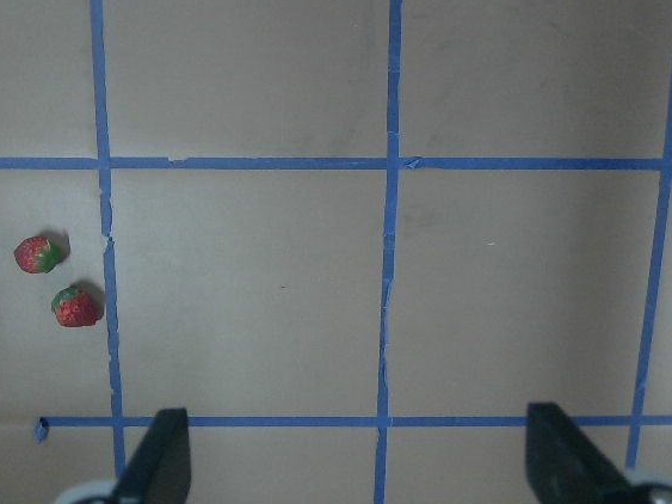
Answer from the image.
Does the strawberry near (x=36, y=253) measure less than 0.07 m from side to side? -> yes
